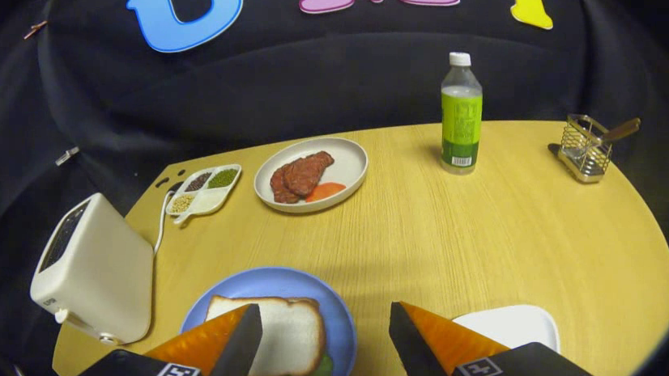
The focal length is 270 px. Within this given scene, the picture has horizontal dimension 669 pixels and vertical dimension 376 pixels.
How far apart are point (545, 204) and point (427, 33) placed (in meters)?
0.47

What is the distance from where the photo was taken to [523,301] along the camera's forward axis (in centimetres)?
20.9

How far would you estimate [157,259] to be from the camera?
382 mm

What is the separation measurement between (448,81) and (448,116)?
62mm

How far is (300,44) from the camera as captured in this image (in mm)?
513

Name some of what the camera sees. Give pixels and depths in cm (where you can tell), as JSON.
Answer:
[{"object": "wire holder", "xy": [585, 147]}, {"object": "white toaster", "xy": [93, 268]}, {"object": "green-labelled bottle", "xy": [462, 115], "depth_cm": 33.5}, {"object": "white tray", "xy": [518, 325], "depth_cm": 18.0}, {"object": "blue plate", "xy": [287, 285], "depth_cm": 28.8}, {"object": "orange slice", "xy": [325, 192], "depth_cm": 42.6}]

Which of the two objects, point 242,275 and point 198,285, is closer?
point 242,275

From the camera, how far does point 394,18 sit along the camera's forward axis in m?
0.46

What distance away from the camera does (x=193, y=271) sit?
34.7 cm

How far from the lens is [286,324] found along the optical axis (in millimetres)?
221

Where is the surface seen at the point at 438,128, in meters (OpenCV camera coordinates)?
(0.230, -0.155, 0.546)

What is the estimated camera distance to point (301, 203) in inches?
16.82

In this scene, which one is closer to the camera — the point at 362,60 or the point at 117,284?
the point at 117,284

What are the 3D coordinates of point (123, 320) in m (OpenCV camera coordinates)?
(-0.276, 0.192, 0.219)

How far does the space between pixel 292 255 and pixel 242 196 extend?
0.20 meters

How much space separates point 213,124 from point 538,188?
77.3cm

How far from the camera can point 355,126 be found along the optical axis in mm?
655

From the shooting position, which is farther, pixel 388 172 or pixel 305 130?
pixel 305 130
